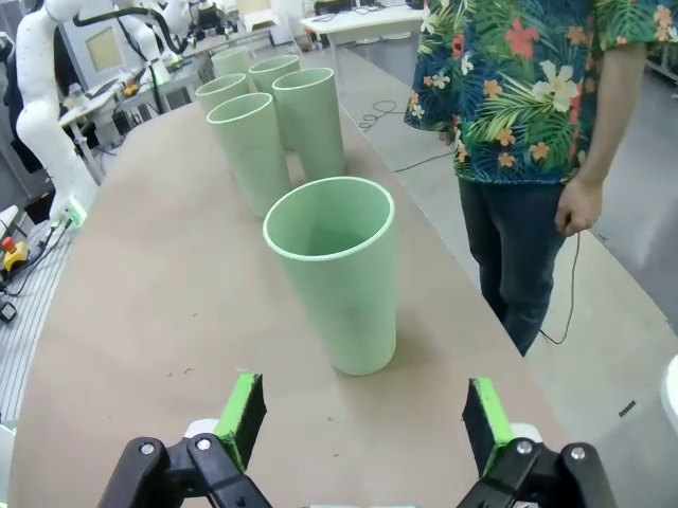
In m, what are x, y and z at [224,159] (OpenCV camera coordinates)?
(-0.223, -0.222, 0.761)

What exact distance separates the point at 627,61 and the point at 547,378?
3.217ft

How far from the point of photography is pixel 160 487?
79 millimetres

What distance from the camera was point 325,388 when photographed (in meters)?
0.322

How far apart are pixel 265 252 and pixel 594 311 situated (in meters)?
1.229

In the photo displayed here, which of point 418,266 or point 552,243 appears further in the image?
point 552,243

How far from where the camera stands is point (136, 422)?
35.5 cm

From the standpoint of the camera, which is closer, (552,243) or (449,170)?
(552,243)

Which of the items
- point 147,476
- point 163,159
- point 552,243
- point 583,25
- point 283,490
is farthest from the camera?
point 163,159

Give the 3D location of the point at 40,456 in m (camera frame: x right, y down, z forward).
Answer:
(-0.379, 0.248, 0.351)

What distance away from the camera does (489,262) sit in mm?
930

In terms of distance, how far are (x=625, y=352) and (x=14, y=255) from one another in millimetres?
1990

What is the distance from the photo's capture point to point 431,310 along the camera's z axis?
347 millimetres

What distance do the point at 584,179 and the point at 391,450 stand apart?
1.628 feet

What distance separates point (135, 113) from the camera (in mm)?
1998

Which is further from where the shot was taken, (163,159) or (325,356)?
(163,159)

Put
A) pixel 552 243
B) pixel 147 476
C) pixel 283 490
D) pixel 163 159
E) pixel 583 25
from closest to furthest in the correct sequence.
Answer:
pixel 147 476
pixel 283 490
pixel 583 25
pixel 552 243
pixel 163 159

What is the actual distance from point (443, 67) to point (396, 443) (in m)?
0.595

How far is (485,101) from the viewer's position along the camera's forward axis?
1.679ft

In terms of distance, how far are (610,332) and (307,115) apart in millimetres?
1221

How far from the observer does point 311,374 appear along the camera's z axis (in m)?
0.337

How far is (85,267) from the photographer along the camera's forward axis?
651mm

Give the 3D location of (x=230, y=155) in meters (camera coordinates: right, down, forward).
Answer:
(-0.132, -0.145, 0.479)
